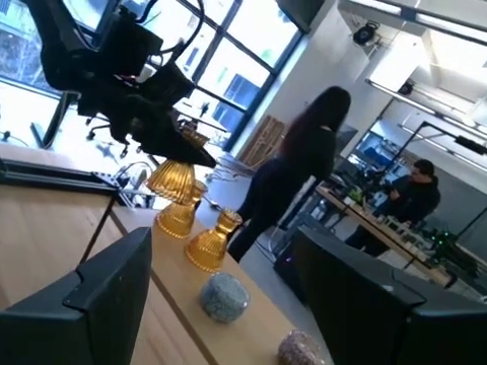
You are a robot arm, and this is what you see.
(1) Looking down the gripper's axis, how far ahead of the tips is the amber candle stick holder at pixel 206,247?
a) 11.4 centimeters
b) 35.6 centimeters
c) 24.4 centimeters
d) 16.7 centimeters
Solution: b
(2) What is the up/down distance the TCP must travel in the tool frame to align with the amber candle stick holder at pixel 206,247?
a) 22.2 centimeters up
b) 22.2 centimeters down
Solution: b
